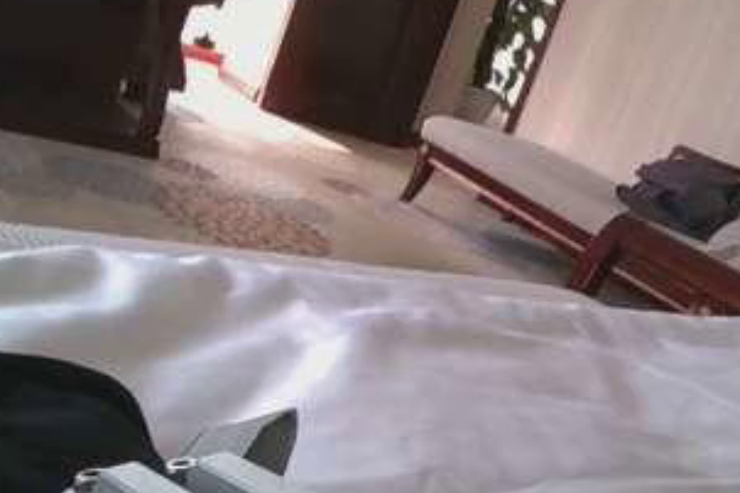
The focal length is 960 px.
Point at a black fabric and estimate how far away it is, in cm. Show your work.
Pixel: (684, 194)
Edges: (639, 175), (737, 215)
Size in the image = sqrt((737 - 639)^2 + (215 - 175)^2) = 106 px
True size: about 37.2 cm
Distance from the camera = focal length * true size / size in the image = 960 * 37.2 / 106 = 336.9 cm
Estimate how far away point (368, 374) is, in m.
0.472
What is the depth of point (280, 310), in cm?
53.3
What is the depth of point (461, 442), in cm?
42.4
